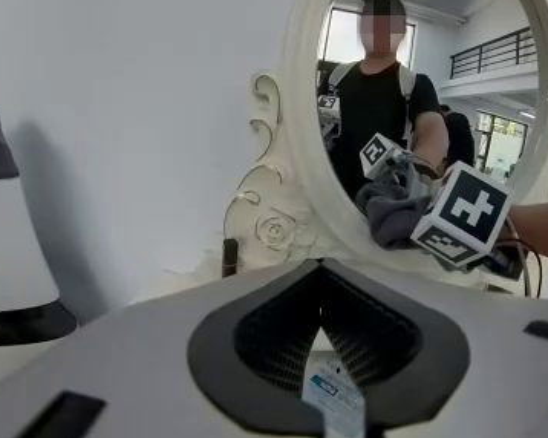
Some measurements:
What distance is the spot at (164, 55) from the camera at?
0.280 meters
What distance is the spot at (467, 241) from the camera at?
0.160 meters
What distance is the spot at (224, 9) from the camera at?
0.236 meters
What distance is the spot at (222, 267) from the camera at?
0.377 meters
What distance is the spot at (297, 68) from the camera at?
0.254 meters
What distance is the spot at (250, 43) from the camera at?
0.253 meters
